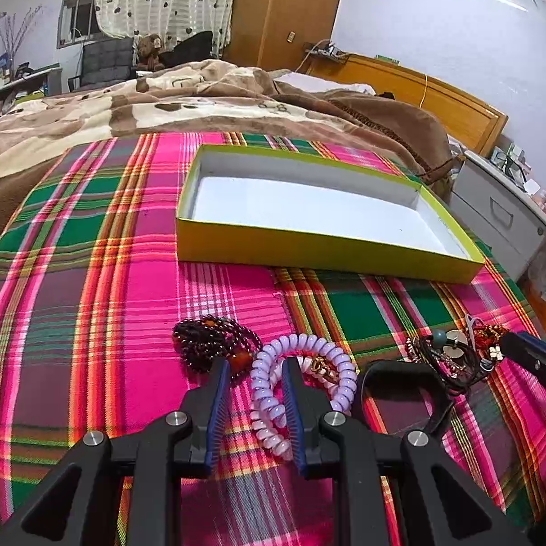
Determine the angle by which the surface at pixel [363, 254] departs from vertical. 4°
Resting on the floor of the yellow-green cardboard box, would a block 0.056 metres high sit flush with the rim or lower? no
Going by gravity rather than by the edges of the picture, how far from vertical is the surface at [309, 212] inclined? 89°
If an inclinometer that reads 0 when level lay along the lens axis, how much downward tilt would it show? 43°
